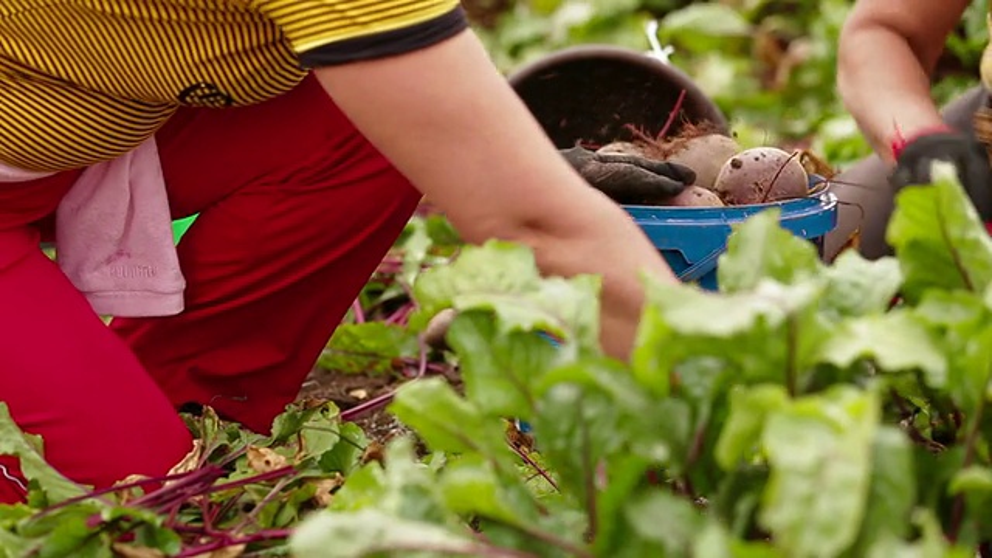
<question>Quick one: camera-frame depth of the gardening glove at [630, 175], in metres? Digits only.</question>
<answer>2.59</answer>
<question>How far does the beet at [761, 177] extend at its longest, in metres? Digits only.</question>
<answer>0.11</answer>
